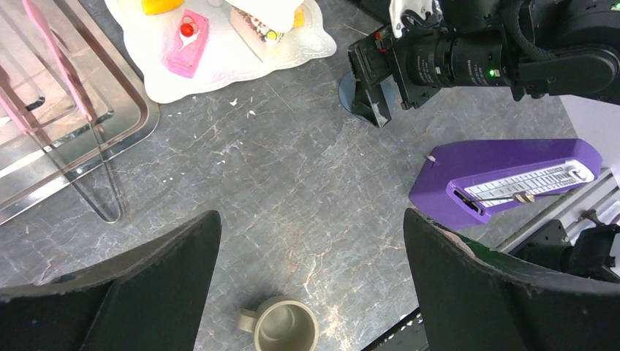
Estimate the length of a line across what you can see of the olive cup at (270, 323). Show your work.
Physical span: about 8.1 cm
Endpoints: (238, 323), (317, 323)
Span in the image = 317 - 238 = 79 px
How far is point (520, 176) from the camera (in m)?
0.339
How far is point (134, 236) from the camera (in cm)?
33.3
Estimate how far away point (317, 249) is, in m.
0.399
